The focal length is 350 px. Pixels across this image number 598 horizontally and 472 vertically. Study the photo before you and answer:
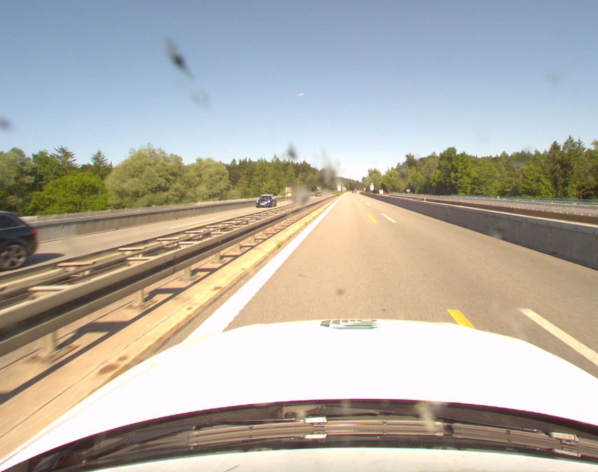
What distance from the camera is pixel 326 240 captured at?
10288mm

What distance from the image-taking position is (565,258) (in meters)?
6.72

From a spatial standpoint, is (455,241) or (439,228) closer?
(455,241)

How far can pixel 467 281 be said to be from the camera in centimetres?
548

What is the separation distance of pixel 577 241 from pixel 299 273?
5643mm

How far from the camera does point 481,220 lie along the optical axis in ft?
37.7

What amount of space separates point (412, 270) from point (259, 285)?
110 inches

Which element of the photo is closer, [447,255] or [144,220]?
[447,255]

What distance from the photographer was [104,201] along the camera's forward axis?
6632cm

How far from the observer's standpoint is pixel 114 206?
224 feet

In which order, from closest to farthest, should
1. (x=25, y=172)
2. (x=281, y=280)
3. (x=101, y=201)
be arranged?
1. (x=281, y=280)
2. (x=101, y=201)
3. (x=25, y=172)

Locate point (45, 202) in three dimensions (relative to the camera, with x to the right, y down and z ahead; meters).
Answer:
(-42.86, -6.21, 65.75)

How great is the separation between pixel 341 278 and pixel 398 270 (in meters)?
1.16

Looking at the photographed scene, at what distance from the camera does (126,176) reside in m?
62.6

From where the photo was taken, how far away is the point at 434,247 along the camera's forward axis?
860cm

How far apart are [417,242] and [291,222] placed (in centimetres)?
717

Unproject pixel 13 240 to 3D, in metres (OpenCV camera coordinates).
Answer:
(-6.64, 0.03, 9.27)

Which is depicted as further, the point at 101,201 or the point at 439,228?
the point at 101,201

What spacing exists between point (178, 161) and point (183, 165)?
1223mm

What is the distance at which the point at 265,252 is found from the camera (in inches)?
321

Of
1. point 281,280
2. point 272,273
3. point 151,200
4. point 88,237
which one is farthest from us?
point 151,200

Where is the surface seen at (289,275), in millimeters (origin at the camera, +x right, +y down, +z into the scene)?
(-124, 671, 6332)

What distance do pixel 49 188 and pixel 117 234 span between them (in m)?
64.2
